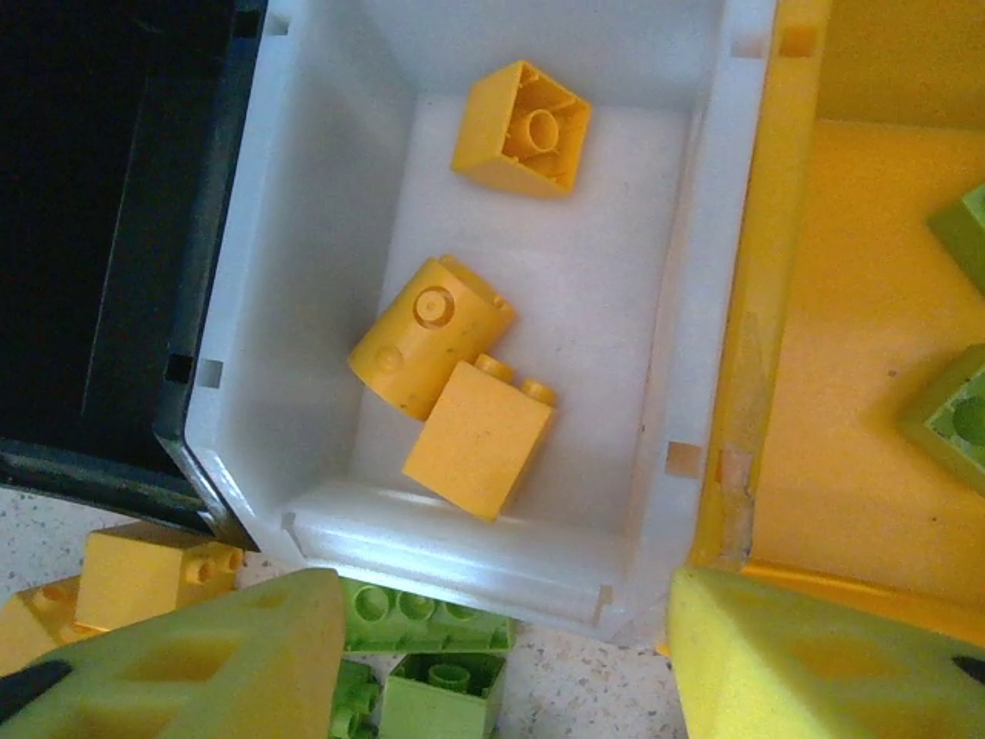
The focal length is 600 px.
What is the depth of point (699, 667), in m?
0.080
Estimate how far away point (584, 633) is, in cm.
17.0
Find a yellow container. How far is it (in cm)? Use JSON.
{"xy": [853, 308], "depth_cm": 18.8}
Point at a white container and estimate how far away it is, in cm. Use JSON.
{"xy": [613, 273], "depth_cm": 20.4}
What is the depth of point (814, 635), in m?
0.070
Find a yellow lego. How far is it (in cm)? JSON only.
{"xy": [525, 123], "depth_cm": 18.9}
